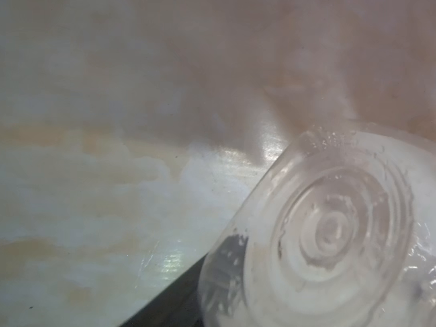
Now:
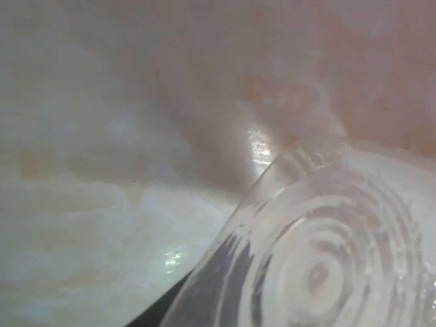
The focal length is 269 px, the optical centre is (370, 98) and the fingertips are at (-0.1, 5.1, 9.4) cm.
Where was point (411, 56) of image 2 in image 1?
[416, 49]
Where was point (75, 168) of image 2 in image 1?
[127, 144]
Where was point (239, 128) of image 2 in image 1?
[265, 111]
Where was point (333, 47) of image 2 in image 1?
[349, 41]
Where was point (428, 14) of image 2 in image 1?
[431, 13]
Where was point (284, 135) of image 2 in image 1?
[305, 118]
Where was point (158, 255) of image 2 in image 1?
[191, 226]
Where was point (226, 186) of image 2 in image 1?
[253, 163]
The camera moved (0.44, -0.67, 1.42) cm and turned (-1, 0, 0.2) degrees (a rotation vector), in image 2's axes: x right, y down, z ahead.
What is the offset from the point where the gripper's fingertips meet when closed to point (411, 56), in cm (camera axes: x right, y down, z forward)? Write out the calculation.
Same point in image 1: (416, 49)
Lens distortion: small, but non-square pixels can throw off triangulation
Depth: about 9.9 cm
Right of the camera = (x - centre x) * depth / focal length = (411 - 370) * 9.9 / 269 = 1.5 cm
Down from the camera = (y - centre y) * depth / focal length = (56 - 98) * 9.9 / 269 = -1.5 cm
Offset = (right, down, depth) - fingertips = (1.5, -1.5, 9.9) - (-0.1, 5.1, 9.4) = (1.6, -6.6, 0.5) cm
Would the fingertips close on that exact spot? no
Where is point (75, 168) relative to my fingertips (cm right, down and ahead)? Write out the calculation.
Same point in image 1: (127, 144)
Lens distortion: small
Corrected for the turn = (127, 144) rotated by (1, 0, -0.2) degrees = (128, 140)
Disparity in x = 128 - 75 = 53 px
Pixels from centre = 128 - 370 = -242 px
Depth = (focal length * move right - pixels from centre * move ahead) / disparity = (269 * 0.44 - (-242) * 1.42) / 53 = (118.36 - (-343.64)) / 53 = 462 / 53 = 8.7 cm
Right of the camera: about -9.6 cm
Down from the camera: about 2.1 cm
Offset = (right, down, depth) - fingertips = (-9.6, 2.1, 8.7) - (-0.1, 5.1, 9.4) = (-9.5, -3.0, -0.7) cm
Would the fingertips close on that exact spot? no
